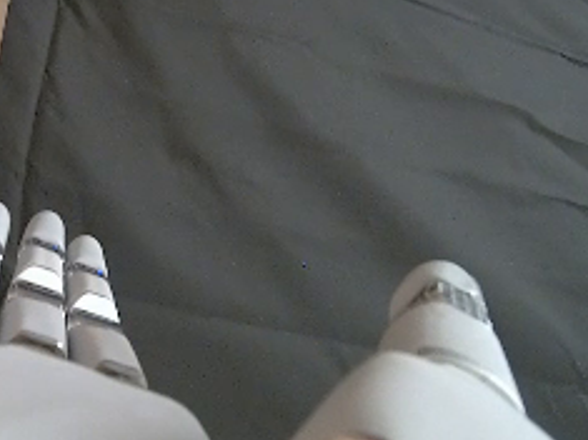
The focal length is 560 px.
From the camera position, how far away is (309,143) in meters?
0.66

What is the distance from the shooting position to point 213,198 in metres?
0.61

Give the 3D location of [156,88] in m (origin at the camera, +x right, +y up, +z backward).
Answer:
(-0.146, 0.131, -0.582)

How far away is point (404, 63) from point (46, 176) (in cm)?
42.5

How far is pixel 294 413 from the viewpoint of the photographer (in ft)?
2.15

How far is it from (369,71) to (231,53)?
0.532 feet

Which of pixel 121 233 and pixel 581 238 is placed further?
pixel 581 238

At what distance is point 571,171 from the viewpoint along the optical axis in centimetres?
80.7

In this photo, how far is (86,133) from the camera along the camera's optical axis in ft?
1.80

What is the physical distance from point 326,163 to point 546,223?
0.923 ft

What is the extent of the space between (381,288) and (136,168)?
306 millimetres

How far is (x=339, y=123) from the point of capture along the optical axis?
675 mm

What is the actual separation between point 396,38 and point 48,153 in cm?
41.5

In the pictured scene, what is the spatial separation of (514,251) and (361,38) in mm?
292

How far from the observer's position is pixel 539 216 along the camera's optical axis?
0.79m

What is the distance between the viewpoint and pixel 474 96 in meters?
0.75

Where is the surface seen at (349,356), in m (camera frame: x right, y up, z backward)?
(0.051, -0.141, -0.681)

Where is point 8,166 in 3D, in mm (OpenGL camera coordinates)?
(-287, 51, -514)

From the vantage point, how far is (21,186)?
52.0 centimetres
